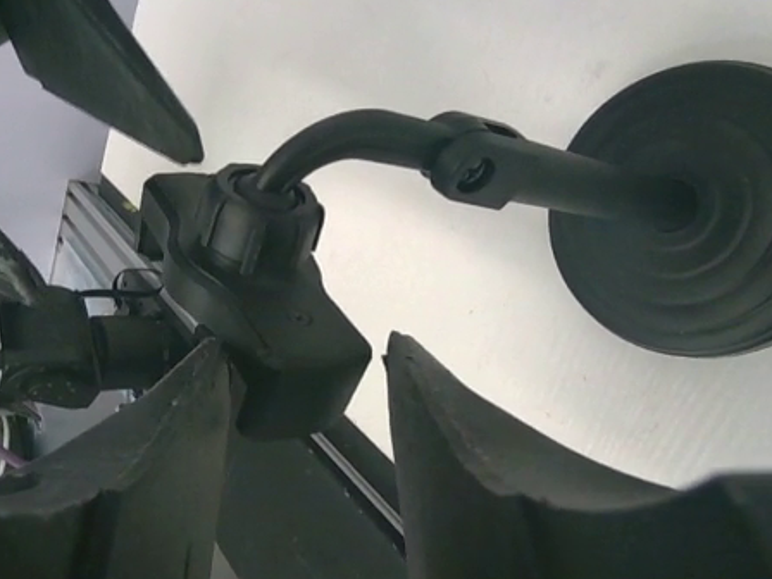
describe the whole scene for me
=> Dark gripper fingers reach in from the bottom of the frame, on either side of a black clamp-like part at the edge of a pale tabletop. A curved black arm runs from that part to a round, ridged black disc on the right. Other dark hardware and a cable show on the left, along with a metal rail.
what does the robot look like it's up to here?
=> Probably reaching for or handling a black clamp at the table edge
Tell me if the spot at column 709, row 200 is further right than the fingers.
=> Yes
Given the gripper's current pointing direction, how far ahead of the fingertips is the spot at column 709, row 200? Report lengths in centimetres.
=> About 9 cm
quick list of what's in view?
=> Gripper fingers, black clamp-like part, curved arm, round ridged disc, pale tabletop, metal rail, cable
